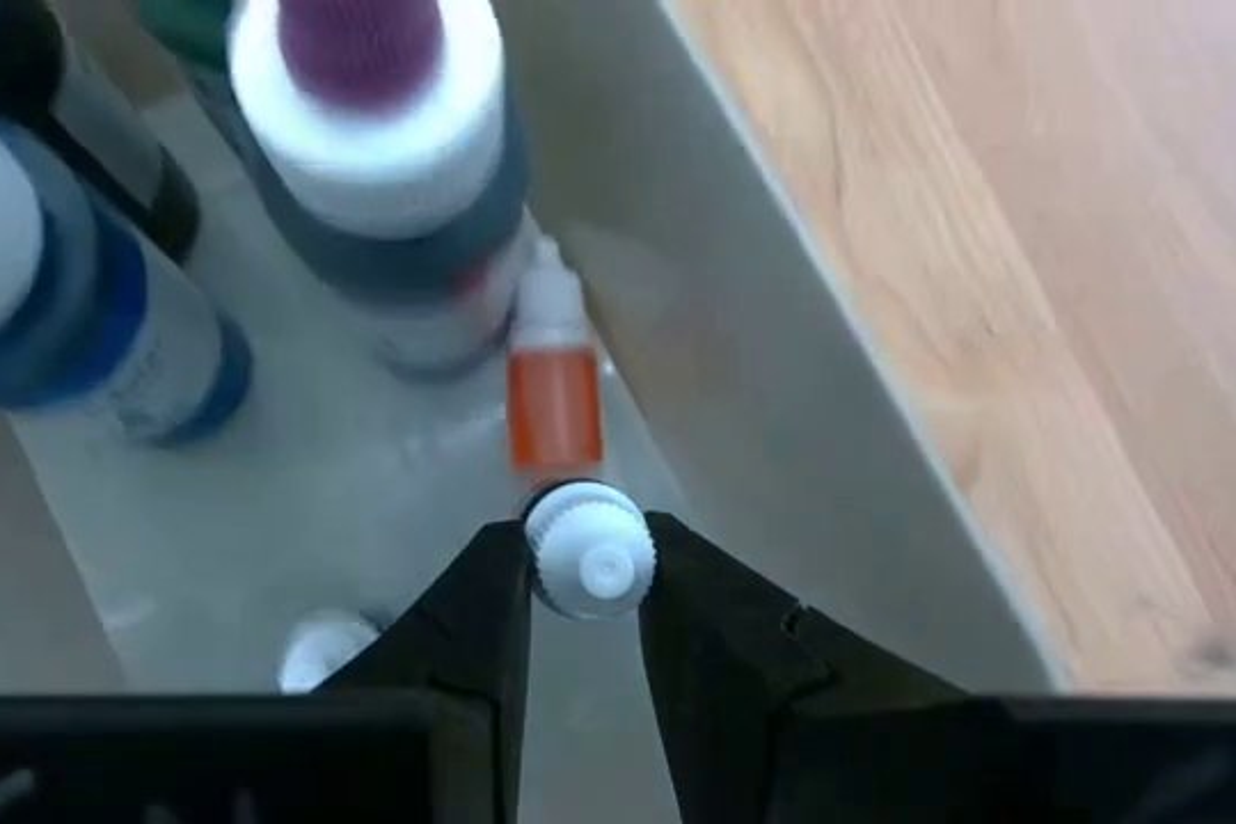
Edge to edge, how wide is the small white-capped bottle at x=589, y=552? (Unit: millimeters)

14

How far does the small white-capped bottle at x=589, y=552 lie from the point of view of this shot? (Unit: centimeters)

8.5

